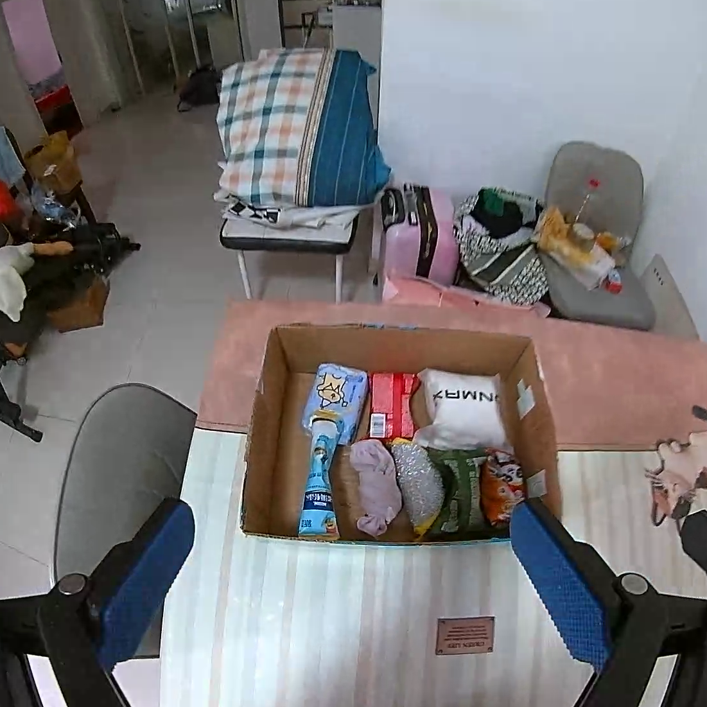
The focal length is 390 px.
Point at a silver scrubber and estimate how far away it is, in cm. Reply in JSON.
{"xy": [417, 483], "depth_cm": 46.9}
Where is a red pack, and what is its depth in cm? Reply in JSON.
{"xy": [392, 402], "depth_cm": 52.7}
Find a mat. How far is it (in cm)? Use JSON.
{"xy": [348, 643], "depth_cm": 41.2}
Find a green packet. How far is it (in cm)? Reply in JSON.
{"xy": [460, 489], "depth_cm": 44.3}
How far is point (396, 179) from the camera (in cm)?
125.4
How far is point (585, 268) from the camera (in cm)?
105.6
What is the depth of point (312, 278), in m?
1.694
